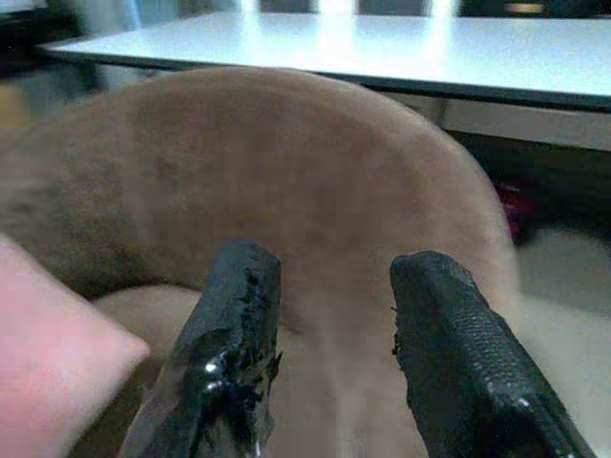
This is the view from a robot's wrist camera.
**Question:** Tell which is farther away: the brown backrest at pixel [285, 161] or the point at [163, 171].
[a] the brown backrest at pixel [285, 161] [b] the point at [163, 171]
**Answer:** b

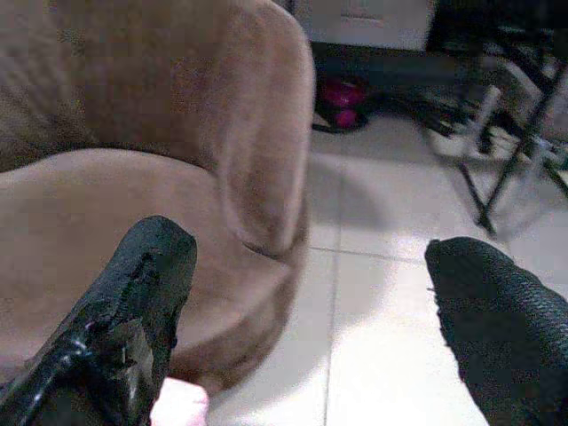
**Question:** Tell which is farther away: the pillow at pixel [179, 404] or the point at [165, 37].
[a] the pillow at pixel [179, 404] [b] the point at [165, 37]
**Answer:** b

